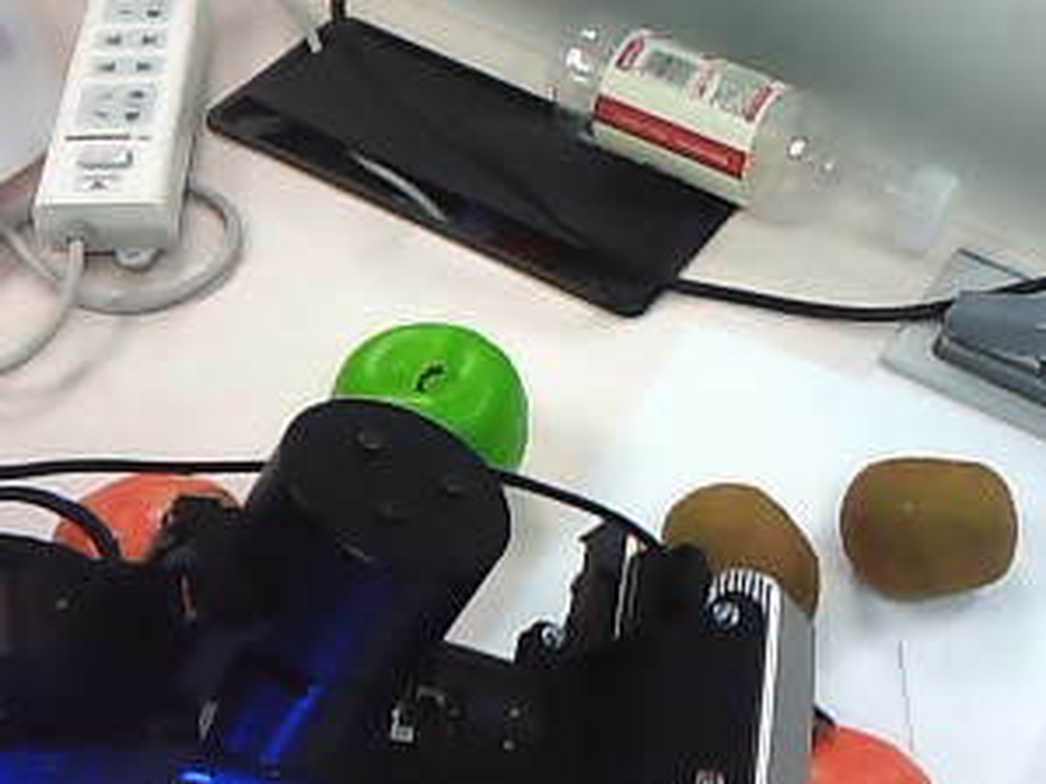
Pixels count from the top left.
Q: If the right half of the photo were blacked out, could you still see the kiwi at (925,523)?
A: no
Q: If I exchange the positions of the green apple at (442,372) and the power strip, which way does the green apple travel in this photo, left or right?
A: left
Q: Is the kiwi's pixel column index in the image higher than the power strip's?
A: yes
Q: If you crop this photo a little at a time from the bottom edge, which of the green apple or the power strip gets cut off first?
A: the green apple
